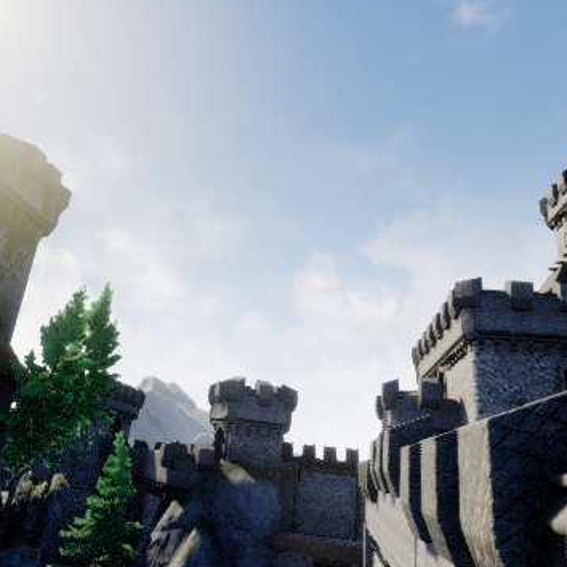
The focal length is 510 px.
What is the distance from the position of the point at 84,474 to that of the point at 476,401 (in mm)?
39066

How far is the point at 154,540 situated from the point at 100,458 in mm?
18310

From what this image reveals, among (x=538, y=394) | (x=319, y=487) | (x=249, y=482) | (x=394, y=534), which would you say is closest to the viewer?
(x=394, y=534)

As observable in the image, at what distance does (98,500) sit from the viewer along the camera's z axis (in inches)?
1501

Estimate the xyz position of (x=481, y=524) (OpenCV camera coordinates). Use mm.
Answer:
(2054, 2519, 5619)

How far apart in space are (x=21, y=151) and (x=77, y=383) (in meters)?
15.7

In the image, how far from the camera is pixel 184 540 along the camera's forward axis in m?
38.0

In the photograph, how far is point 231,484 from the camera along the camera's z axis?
41149 mm

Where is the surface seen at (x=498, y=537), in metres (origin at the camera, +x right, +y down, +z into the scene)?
(2.07, 2.46, 5.22)

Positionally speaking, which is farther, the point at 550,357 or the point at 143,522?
the point at 143,522

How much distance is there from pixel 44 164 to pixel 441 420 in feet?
107

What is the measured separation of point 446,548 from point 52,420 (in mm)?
22792

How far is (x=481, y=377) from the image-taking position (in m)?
33.8

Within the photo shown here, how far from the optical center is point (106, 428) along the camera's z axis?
5595cm

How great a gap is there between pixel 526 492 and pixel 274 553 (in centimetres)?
3760

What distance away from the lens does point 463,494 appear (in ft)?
21.0

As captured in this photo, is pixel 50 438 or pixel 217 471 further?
pixel 217 471

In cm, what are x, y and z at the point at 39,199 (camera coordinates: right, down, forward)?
(-1684, -580, 3404)

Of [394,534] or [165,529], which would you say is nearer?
[394,534]

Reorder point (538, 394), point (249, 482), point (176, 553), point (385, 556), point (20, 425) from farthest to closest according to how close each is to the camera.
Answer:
point (249, 482) → point (176, 553) → point (538, 394) → point (20, 425) → point (385, 556)

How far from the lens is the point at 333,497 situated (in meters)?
45.8

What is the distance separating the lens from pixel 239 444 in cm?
4469

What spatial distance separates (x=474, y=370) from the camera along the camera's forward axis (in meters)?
34.1
